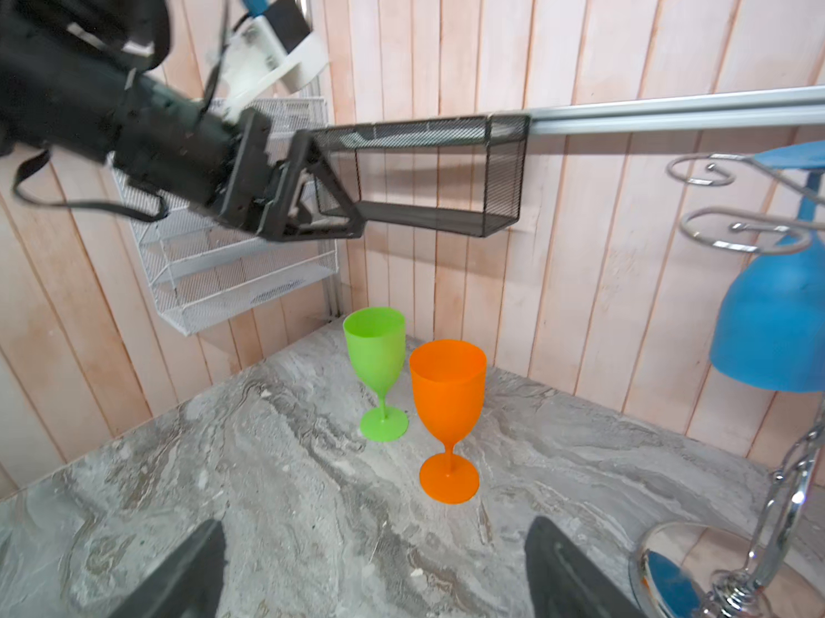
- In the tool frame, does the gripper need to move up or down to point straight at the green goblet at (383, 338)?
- It's down.
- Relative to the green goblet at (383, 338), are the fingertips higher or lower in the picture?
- The fingertips are lower in the picture.
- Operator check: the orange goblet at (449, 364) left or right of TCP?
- It's right for the orange goblet at (449, 364).
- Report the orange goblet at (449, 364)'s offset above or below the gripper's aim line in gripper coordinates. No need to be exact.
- It's 15 cm down in the gripper's frame.
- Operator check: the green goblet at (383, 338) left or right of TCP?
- It's right for the green goblet at (383, 338).
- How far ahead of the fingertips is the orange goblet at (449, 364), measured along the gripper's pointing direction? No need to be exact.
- 32 cm along the approach axis.
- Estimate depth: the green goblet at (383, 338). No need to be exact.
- It's roughly 46 cm from the lens.
